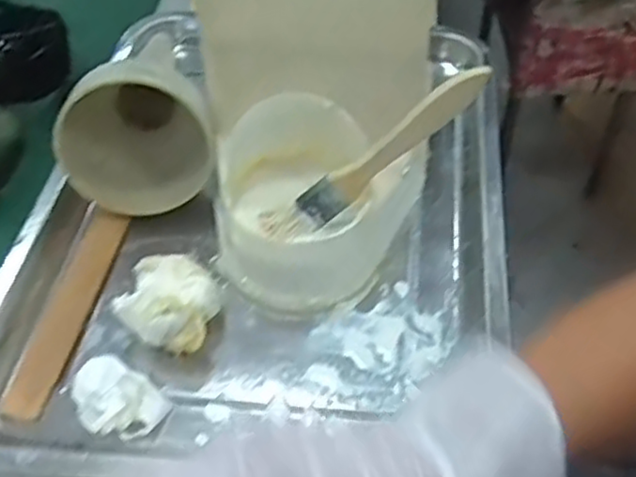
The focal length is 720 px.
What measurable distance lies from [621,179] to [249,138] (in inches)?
49.93

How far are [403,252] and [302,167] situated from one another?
8.4 centimetres

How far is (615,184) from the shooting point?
149.3 centimetres

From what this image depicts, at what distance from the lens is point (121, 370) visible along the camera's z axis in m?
0.377

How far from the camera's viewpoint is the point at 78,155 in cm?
46.1

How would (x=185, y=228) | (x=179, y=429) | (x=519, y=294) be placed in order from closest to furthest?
(x=179, y=429), (x=185, y=228), (x=519, y=294)

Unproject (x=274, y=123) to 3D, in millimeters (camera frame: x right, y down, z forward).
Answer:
(-24, -66, 410)

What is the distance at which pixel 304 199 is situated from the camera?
1.309ft

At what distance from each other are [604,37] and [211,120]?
100.1cm

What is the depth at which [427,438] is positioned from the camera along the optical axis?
0.238 metres

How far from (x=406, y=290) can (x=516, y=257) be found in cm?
105.5

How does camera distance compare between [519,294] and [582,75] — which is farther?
[519,294]

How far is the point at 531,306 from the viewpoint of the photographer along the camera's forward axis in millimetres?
1443

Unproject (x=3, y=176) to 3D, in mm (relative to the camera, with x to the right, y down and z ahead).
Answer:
(-243, -48, 570)

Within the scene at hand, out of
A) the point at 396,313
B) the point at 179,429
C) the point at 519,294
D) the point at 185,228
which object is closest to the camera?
the point at 179,429

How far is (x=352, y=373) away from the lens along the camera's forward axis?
0.393 meters

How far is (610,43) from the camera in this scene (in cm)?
123.4

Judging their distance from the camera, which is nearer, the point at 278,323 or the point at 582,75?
the point at 278,323

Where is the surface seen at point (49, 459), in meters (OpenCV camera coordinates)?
(-0.129, 0.106, 0.352)

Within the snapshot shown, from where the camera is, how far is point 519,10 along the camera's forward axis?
4.054 feet

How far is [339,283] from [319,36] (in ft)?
0.457

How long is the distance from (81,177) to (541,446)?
0.322 m
